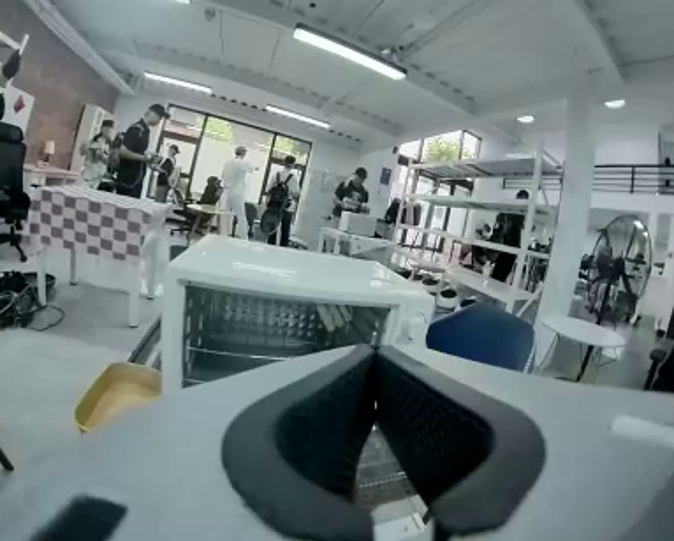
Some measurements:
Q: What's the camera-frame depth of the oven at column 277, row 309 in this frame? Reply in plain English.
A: Estimated at 0.65 m.
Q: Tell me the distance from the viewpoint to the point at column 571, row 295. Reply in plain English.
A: It's 1.94 m away.
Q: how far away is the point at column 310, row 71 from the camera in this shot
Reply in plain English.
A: It's roughly 3.15 m from the lens.
